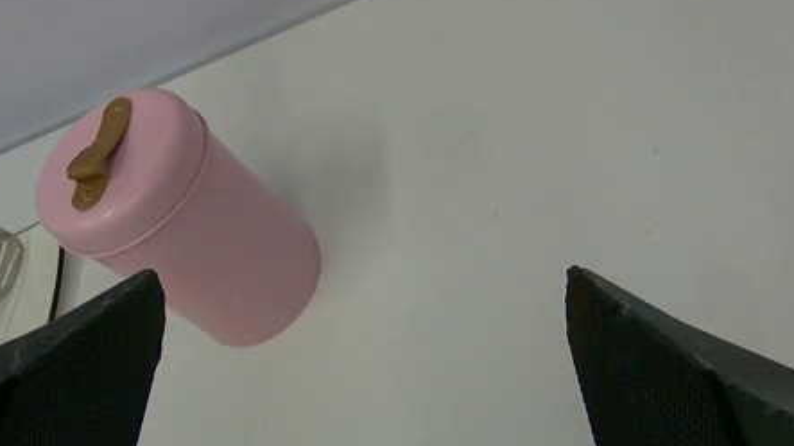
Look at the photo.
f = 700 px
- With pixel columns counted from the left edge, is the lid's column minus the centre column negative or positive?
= negative
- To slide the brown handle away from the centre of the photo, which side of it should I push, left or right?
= right
